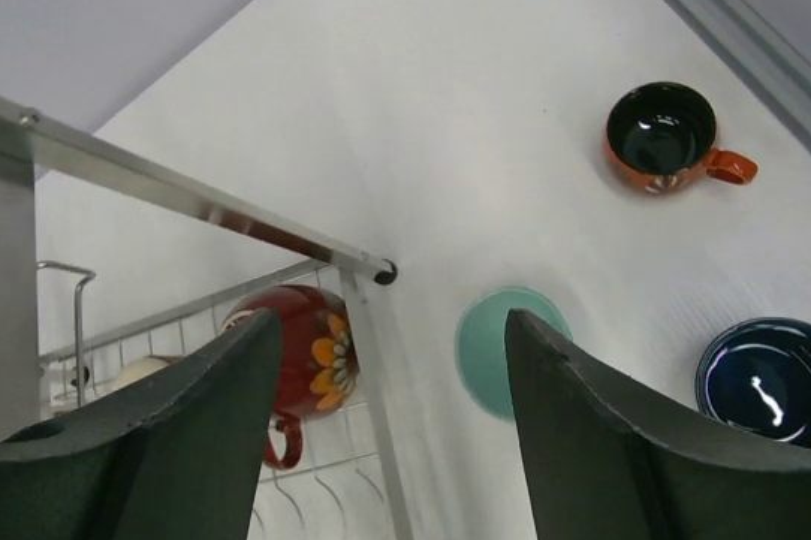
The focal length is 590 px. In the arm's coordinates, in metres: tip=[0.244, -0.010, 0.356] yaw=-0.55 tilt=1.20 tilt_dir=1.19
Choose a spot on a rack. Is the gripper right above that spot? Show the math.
Rack: at (331, 530)
Going straight down, the gripper lands at: (570, 383)
Error right in the image ~ -0.207 m
Error up in the image ~ -0.118 m
Image right, in the arm's axes = (cos(yaw), sin(yaw)) = (cos(-0.55), sin(-0.55)) = (0.853, -0.523)
Image up, in the arm's axes = (-sin(yaw), cos(yaw)) = (0.523, 0.853)
Move = error right * image right + error up * image up = -0.207 * (0.853, -0.523) + (-0.118) * (0.523, 0.853) = (-0.238, 0.008) m
New position = tip + move = (0.244, -0.010) + (-0.238, 0.008) = (0.006, -0.002) m
Distance to move = sqrt((-0.238)**2 + 0.008**2) = 0.238 m
Lined up (within 0.02 m)? 0.238 >= 0.02, so no
